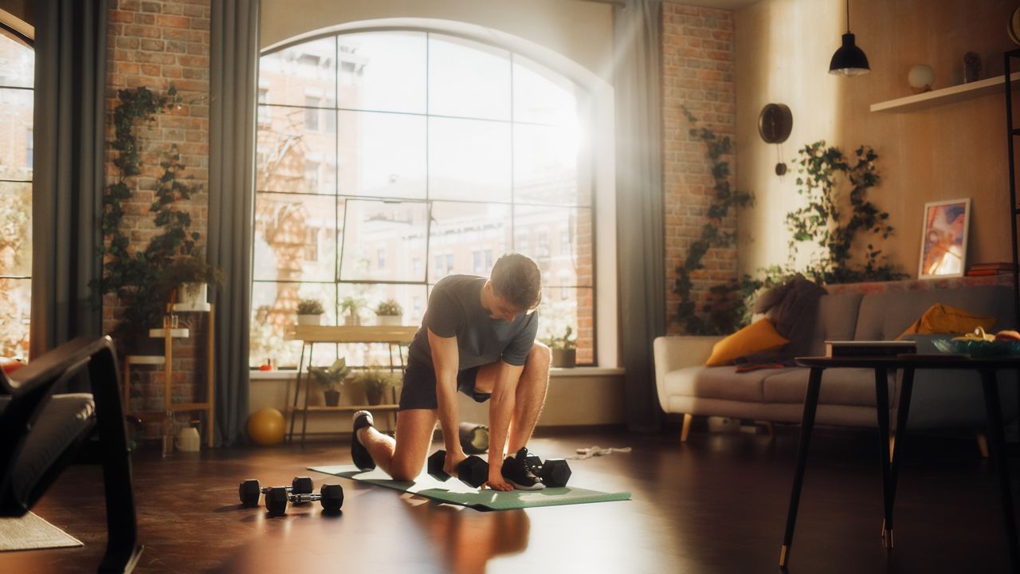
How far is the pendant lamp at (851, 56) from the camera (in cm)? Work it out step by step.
Endpoints: (849, 31), (849, 75)
Actual size ≈ 28.0 cm
Size in pixels = 75 - 31 = 44 px
Focal length ≈ 990 px
Depth = focal length * actual size / size in pixels = 990 * 28.0 / 44 = 630.0 cm
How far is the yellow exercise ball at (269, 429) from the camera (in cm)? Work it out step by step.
Endpoints: (247, 426), (286, 426)
Actual size ≈ 24.9 cm
Size in pixels = 286 - 247 = 39 px
Depth = focal length * actual size / size in pixels = 990 * 24.9 / 39 = 632.1 cm
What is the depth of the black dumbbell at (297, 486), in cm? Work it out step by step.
Endpoints: (238, 494), (313, 490)
Actual size ≈ 27.6 cm
Size in pixels = sqrt((313 - 238)^2 + (494 - 490)^2) = 75 px
Depth = focal length * actual size / size in pixels = 990 * 27.6 / 75 = 364.3 cm
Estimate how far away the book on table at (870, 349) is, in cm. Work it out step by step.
Endpoints: (825, 349), (917, 348)
Actual size ≈ 24.2 cm
Size in pixels = sqrt((917 - 825)^2 + (349 - 348)^2) = 92 px
Depth = focal length * actual size / size in pixels = 990 * 24.2 / 92 = 260.4 cm
